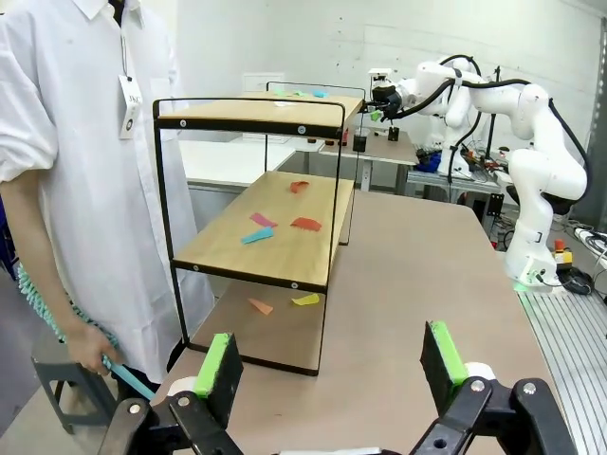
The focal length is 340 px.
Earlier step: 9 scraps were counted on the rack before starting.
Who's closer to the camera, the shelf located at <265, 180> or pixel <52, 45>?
pixel <52, 45>
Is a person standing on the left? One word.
Yes
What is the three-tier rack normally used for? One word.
Storage
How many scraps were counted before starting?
9 scraps
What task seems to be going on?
Cleaning scraps off a shelf
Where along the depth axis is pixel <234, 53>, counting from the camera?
2359 mm
